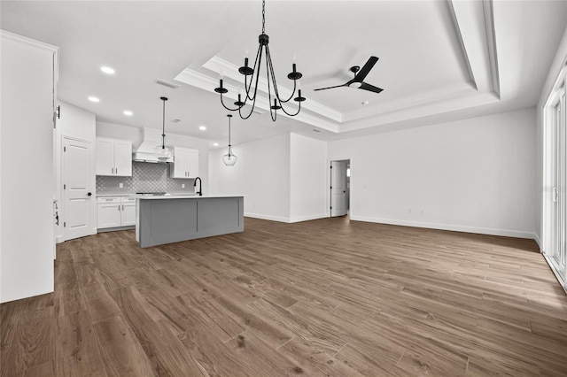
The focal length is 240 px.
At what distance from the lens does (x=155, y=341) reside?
1705 mm

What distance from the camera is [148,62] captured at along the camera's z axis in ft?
10.8

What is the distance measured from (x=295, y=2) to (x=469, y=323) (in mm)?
3373

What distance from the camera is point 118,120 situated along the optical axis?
609cm

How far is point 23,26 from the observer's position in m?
2.47

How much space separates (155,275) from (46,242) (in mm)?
1142

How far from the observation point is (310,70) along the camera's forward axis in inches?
157

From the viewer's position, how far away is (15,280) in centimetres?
238

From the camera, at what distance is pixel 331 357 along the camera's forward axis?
1544 millimetres

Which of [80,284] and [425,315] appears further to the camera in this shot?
[80,284]

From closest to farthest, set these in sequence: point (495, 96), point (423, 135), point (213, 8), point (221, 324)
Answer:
point (221, 324)
point (213, 8)
point (495, 96)
point (423, 135)

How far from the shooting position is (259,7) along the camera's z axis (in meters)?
2.50

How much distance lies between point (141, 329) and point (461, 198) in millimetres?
6831

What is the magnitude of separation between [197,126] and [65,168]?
3026 millimetres

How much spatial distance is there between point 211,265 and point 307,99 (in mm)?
4018

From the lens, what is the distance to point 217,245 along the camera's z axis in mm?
4488

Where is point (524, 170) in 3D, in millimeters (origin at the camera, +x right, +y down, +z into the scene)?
(5151, -388, 5133)

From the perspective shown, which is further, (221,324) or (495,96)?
(495,96)

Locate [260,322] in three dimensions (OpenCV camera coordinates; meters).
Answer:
(-0.19, 1.08, 1.94)

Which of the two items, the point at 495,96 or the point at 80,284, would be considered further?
the point at 495,96

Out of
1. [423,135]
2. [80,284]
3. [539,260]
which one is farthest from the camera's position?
[423,135]

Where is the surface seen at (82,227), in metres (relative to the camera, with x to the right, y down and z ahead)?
(-4.41, 0.87, 5.29)

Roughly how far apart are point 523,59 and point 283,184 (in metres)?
5.65
